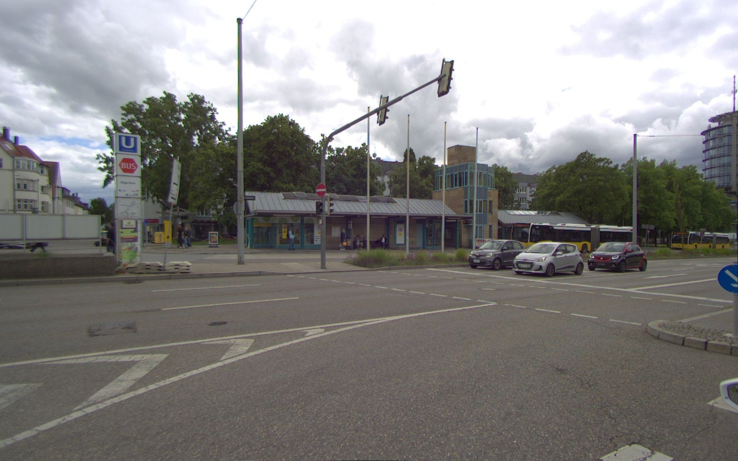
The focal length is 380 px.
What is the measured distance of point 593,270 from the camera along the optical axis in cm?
1880

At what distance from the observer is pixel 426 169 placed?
215 feet

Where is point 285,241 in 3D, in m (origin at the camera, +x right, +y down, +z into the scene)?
(-6.87, 0.67, 30.20)

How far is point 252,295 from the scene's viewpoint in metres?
8.70

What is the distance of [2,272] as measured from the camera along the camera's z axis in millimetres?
10932

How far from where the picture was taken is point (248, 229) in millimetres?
28819

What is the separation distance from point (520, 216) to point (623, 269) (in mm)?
29059

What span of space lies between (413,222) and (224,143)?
29877mm

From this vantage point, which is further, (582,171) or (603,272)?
(582,171)

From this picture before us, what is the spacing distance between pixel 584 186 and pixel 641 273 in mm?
39397

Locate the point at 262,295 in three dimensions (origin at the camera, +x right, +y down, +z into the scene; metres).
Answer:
(-2.53, 1.38, 8.77)

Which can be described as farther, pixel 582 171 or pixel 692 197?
pixel 692 197

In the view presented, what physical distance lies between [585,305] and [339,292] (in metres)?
5.49

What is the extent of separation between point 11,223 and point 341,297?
11926mm

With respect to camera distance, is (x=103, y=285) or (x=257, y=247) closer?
(x=103, y=285)

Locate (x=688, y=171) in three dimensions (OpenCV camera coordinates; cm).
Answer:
(6049, -1138, 7221)

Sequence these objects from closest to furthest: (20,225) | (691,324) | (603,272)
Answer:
(691,324) < (20,225) < (603,272)

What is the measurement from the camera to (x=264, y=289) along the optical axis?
388 inches

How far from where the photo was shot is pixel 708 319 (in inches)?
270

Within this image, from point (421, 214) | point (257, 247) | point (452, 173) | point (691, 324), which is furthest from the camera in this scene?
point (452, 173)

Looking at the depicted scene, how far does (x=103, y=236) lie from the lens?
14402mm

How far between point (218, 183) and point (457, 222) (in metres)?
30.6

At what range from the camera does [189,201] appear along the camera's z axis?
47917mm
